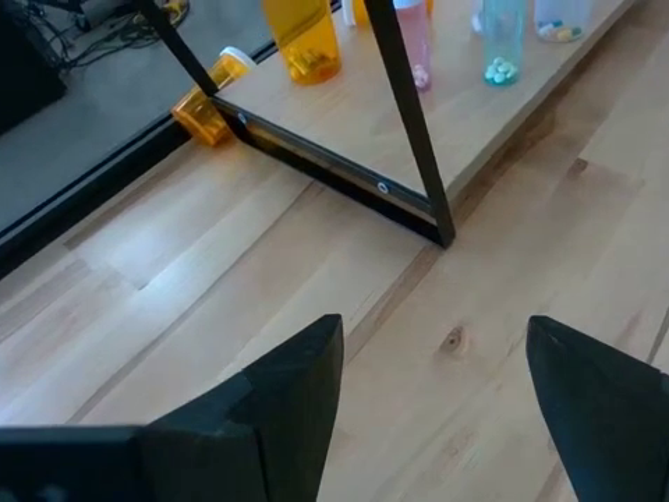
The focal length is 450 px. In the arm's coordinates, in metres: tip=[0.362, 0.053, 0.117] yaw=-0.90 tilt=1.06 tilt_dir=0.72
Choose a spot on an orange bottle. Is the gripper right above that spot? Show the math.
Orange bottle: at (310, 28)
Spot straight below the gripper: (439, 469)
Gap right in the image ≈ -0.069 m
Gap up in the image ≈ 0.248 m
Image right, in the arm's axes = (cos(yaw), sin(yaw)) = (cos(-0.90), sin(-0.90)) = (0.622, -0.783)
Image up, in the arm's axes = (-sin(yaw), cos(yaw)) = (0.783, 0.622)
Move = gap right × image right + gap up × image up = -0.069 × (0.622, -0.783) + 0.248 × (0.783, 0.622) = (0.151, 0.208) m
Target = tip + move = (0.362, 0.053) + (0.151, 0.208) = (0.513, 0.261) m
Length of the move = √(0.151² + 0.208²) = 0.257 m
Lined up (within 0.02 m)? 0.257 ≥ 0.02, so no
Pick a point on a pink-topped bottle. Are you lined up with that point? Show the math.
Pink-topped bottle: at (417, 21)
Spot straight below the gripper: (439, 469)
Gap right in the image ≈ 0.001 m
Gap up in the image ≈ 0.218 m
Image right, in the arm's axes = (cos(yaw), sin(yaw)) = (cos(-0.90), sin(-0.90)) = (0.622, -0.783)
Image up, in the arm's axes = (-sin(yaw), cos(yaw)) = (0.783, 0.622)
Move = gap right × image right + gap up × image up = 0.001 × (0.622, -0.783) + 0.218 × (0.783, 0.622) = (0.171, 0.135) m
Target = tip + move = (0.362, 0.053) + (0.171, 0.135) = (0.533, 0.188) m
Length of the move = √(0.171² + 0.135²) = 0.218 m
Lined up (within 0.02 m)? 0.218 ≥ 0.02, so no
